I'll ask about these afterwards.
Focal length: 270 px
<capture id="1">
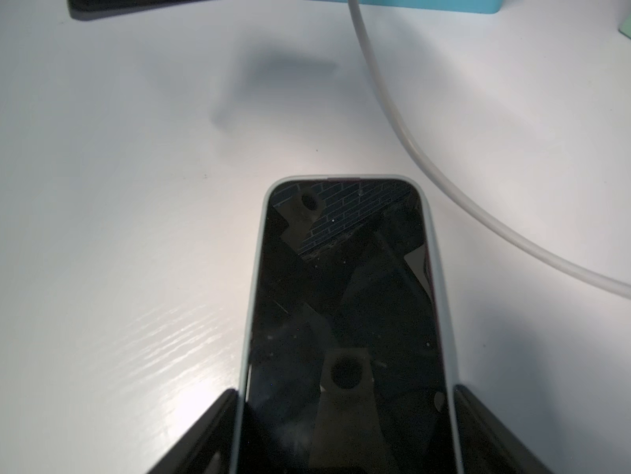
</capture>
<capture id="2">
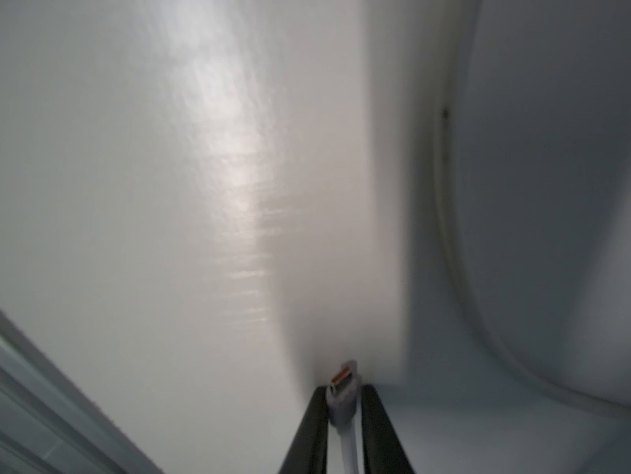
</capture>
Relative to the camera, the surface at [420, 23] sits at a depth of 44 millimetres.
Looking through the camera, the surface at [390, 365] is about 86 millimetres away.
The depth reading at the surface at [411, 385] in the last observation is 91 millimetres.
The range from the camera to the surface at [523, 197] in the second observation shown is 57 millimetres.
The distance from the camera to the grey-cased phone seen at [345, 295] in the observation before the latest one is 103 millimetres.
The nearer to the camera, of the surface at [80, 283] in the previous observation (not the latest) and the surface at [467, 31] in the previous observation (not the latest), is the surface at [80, 283] in the previous observation (not the latest).
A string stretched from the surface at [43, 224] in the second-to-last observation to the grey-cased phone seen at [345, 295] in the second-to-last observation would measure 159 millimetres.
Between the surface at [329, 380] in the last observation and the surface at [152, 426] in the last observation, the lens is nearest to the surface at [329, 380] in the last observation.
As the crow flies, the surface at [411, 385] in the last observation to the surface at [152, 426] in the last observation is 104 millimetres.
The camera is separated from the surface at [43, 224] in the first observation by 147 millimetres.
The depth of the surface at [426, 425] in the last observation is 103 millimetres.
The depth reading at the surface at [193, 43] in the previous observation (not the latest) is 206 millimetres.
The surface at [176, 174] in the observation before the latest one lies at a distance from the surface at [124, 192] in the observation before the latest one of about 28 millimetres.
